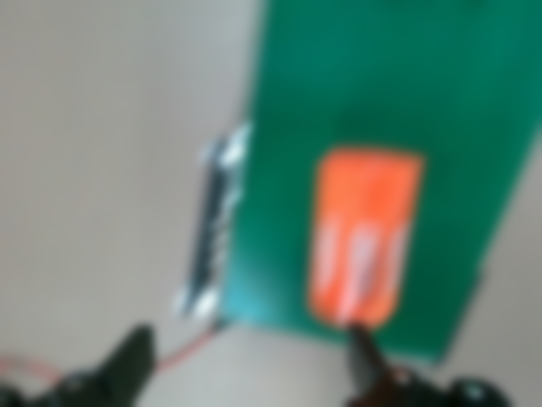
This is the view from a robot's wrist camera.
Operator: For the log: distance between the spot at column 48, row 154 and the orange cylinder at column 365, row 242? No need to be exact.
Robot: Roughly 26cm
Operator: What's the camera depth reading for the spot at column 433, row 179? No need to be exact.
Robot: Roughly 17cm
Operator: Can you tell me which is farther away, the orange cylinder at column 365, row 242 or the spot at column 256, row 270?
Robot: The spot at column 256, row 270
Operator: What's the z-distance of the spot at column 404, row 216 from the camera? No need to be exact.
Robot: Roughly 18cm
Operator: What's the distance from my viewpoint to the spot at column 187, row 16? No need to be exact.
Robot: Roughly 23cm
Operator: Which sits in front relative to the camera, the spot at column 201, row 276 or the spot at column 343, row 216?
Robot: The spot at column 343, row 216
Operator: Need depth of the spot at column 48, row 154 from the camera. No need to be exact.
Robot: Roughly 27cm
